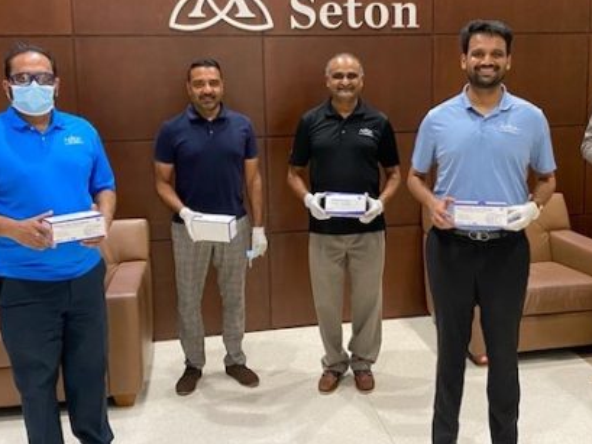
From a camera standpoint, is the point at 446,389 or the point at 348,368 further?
the point at 348,368

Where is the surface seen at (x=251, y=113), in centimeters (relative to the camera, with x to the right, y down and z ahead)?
(-27, -65, 457)

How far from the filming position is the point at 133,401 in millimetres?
3876

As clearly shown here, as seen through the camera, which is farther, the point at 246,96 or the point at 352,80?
the point at 246,96

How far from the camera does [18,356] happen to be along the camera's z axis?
2891 millimetres

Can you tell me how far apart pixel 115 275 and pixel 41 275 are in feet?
4.12

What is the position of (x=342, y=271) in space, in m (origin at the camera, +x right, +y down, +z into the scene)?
(0.24, 0.25, 3.88)

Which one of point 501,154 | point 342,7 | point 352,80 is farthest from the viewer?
point 342,7

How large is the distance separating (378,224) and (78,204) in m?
1.55

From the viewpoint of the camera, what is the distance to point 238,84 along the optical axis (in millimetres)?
4531

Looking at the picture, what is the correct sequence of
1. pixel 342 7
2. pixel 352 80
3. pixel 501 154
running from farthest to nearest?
pixel 342 7 → pixel 352 80 → pixel 501 154

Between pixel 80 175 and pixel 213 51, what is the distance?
1842mm

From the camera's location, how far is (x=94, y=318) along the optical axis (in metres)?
2.99

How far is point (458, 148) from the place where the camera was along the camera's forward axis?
2.73m

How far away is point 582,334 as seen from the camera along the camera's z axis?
166 inches

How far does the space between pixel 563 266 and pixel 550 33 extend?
151cm

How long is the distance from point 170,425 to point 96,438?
0.53m

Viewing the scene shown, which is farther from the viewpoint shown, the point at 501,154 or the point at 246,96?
the point at 246,96

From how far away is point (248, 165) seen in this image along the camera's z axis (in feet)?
13.0

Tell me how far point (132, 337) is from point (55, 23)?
6.09 ft

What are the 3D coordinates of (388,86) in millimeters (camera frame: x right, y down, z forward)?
(577, -847, 4669)

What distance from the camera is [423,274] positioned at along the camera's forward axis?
16.3 ft

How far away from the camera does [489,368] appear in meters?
2.91
